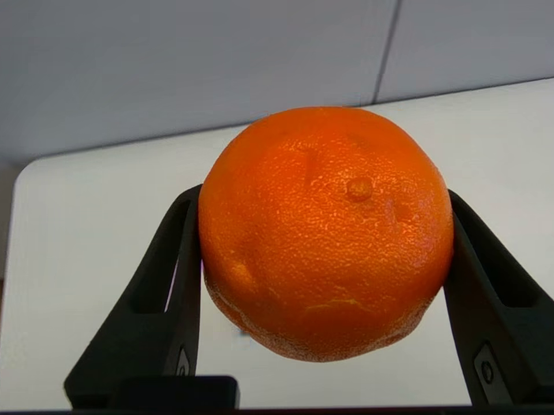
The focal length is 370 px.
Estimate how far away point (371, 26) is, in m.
0.30
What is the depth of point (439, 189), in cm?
9.4
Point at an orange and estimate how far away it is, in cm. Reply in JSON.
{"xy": [326, 222], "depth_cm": 8.1}
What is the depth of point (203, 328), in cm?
34.0
